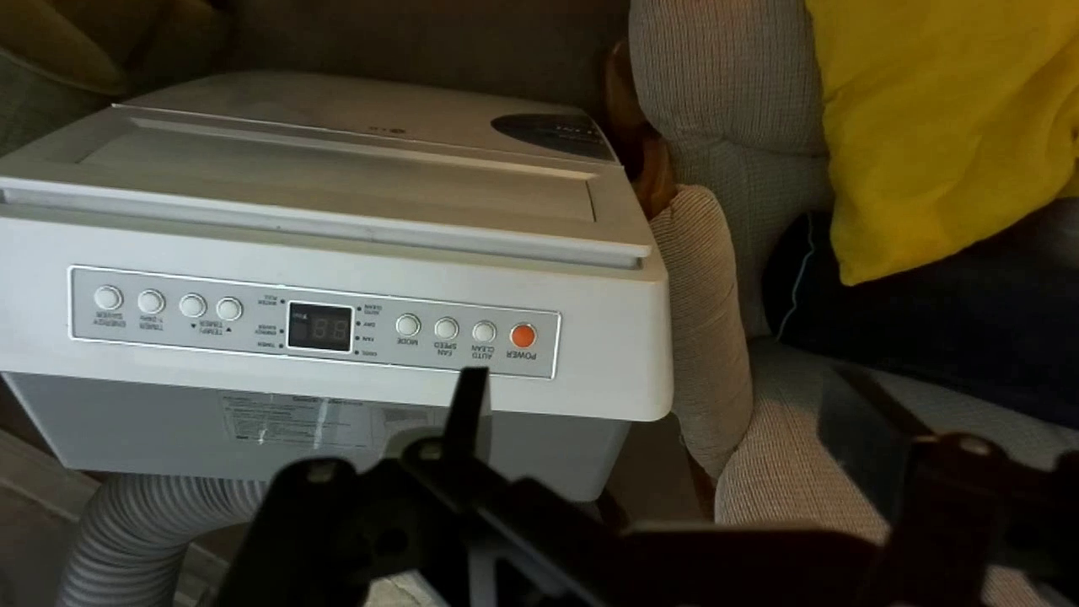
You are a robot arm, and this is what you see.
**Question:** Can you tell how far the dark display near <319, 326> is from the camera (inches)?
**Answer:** ~16.1 in

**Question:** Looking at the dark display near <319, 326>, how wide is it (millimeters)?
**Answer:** ~40 mm

